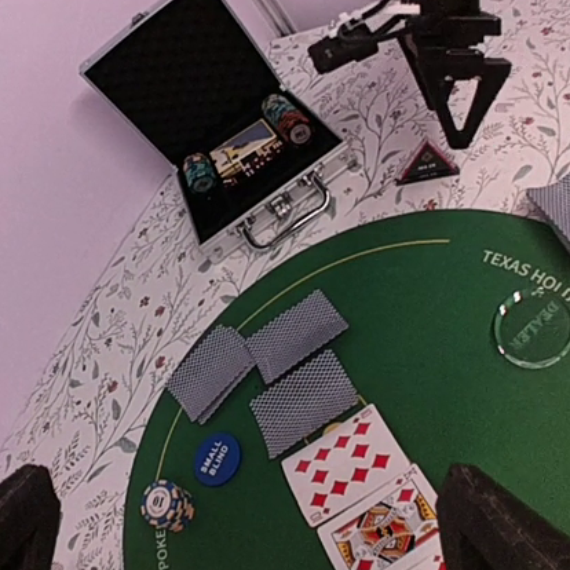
### Tell me whether the blue disc is left or right of the end effector.
left

### How much reach is still needed along the approach axis to get level with the blue disc? I need it in metres.
0.203m

